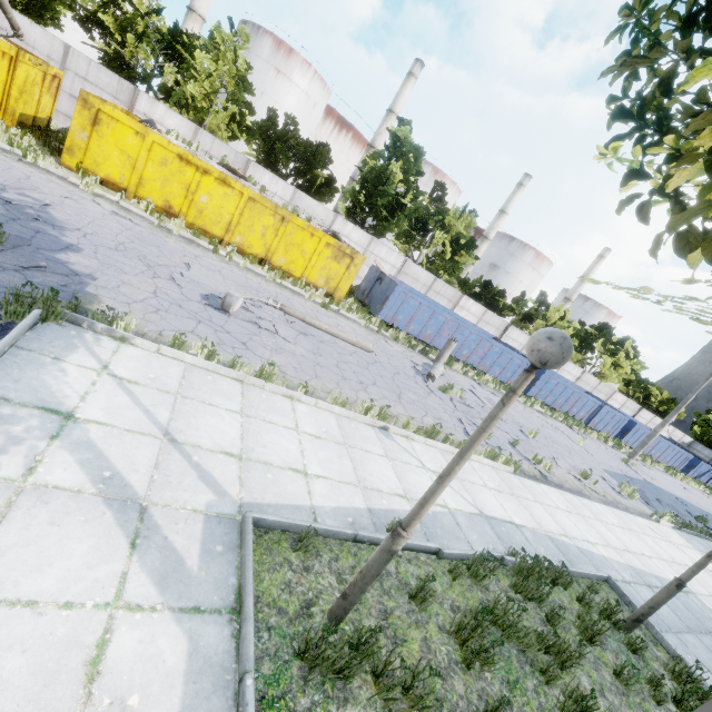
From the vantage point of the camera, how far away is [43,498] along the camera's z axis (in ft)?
10.3

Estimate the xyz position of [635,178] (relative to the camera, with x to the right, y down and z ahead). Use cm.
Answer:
(214, -136, 273)

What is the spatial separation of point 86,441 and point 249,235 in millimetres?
12990

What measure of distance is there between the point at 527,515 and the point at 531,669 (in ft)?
13.9

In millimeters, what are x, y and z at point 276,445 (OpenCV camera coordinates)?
(-1233, 1389, 5520)

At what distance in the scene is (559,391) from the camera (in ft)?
83.4

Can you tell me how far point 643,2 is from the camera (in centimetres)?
263

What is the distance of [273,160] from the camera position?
81.5ft

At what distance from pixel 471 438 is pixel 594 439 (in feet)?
87.5

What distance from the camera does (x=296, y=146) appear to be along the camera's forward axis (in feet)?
87.0

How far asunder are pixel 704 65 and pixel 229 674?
16.3ft

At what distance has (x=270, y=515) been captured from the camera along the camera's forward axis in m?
4.12

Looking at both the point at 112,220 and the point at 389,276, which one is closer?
the point at 112,220

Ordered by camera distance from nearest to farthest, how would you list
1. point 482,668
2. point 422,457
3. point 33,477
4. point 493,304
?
point 33,477, point 482,668, point 422,457, point 493,304

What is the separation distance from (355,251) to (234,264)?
5.71m

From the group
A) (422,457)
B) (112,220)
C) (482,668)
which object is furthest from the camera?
(112,220)

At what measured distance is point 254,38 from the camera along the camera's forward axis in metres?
41.1

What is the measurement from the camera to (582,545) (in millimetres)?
8406

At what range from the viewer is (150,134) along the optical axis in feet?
42.0

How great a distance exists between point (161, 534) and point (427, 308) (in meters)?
17.6

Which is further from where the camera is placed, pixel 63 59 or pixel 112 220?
pixel 63 59

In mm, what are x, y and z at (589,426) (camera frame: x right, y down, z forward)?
(17462, 5293, 26672)

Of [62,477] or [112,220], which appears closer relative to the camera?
[62,477]
